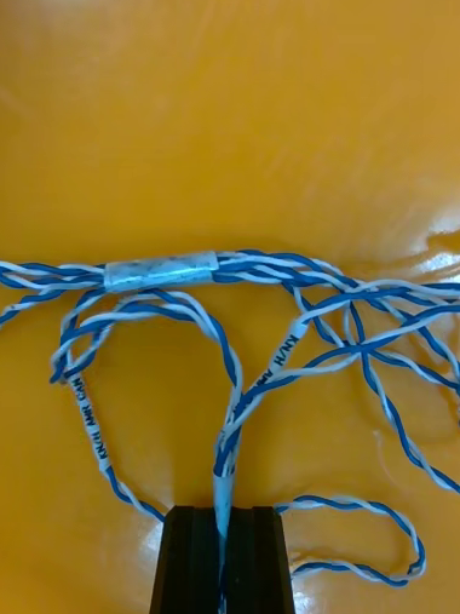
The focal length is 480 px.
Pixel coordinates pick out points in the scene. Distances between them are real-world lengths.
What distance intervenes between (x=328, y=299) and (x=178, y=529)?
5.5 cm

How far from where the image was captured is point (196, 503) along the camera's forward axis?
11.2cm

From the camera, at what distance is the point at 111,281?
87 millimetres

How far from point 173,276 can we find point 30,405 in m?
0.044

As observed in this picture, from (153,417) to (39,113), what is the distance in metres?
0.064

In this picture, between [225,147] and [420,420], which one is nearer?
[225,147]

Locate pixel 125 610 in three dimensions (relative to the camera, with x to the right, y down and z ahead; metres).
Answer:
(-0.027, 0.077, 0.123)

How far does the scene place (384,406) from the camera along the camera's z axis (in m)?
0.106

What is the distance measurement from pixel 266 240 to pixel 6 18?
0.194 feet

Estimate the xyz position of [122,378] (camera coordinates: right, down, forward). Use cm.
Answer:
(-2.2, 1.5, 10.1)

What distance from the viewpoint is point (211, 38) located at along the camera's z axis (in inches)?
3.15

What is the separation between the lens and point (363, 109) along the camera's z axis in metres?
0.085

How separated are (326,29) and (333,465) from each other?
0.294 feet

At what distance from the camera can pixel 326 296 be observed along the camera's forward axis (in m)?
0.094

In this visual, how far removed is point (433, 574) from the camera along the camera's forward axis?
0.406 ft

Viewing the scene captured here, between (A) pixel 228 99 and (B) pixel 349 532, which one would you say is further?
(B) pixel 349 532

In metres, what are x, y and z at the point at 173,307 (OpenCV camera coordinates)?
(-0.011, 0.000, 0.092)

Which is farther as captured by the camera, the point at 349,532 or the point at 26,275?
the point at 349,532

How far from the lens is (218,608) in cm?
8.2

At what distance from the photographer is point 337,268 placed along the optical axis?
94 millimetres

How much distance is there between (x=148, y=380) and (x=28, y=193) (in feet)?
0.145
